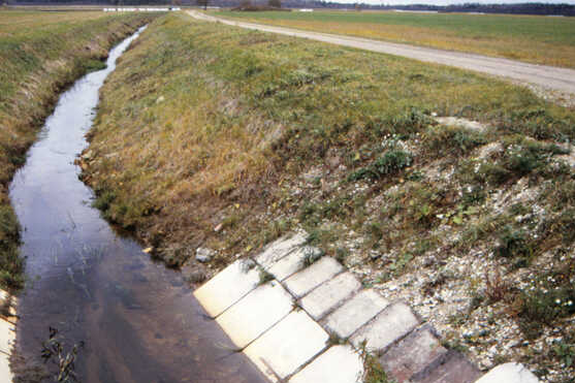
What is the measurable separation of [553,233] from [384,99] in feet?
25.6

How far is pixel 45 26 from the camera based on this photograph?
161ft

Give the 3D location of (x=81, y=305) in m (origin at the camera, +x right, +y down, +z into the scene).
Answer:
(-4.94, 2.72, 10.53)

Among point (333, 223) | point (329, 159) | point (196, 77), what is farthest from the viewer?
point (196, 77)

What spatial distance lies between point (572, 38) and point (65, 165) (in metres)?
46.6

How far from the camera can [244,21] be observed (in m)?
56.8

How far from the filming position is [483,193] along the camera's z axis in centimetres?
992

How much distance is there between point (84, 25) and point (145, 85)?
38.9 meters

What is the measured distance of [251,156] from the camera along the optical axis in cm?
1475

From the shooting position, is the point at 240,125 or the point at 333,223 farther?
the point at 240,125

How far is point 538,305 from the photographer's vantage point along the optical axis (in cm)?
701

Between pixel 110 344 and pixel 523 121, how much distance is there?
1144cm

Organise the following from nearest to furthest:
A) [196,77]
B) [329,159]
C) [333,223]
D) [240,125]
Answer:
[333,223], [329,159], [240,125], [196,77]

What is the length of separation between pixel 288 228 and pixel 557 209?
6.04 m

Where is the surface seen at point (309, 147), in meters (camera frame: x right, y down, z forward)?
(0.67, -1.38, 13.99)

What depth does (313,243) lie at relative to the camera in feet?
35.2

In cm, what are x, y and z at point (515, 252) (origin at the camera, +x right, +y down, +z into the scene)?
(416, 111, 820)

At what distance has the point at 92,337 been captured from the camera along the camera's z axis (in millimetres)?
9476

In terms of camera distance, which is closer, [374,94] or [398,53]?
[374,94]

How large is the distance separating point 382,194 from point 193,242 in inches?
218

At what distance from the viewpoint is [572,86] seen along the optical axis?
15865 millimetres

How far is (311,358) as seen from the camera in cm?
831
